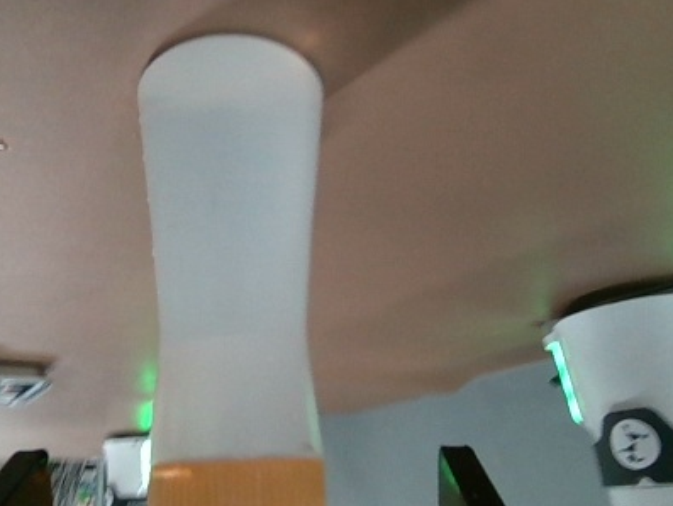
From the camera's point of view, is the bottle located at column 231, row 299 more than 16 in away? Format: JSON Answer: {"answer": false}
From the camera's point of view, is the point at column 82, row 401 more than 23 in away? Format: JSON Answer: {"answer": true}
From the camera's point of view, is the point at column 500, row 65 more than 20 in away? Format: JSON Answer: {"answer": false}
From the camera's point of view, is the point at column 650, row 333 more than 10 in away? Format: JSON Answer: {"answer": true}
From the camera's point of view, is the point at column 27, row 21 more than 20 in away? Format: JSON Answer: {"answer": false}
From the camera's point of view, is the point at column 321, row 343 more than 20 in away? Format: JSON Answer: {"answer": true}
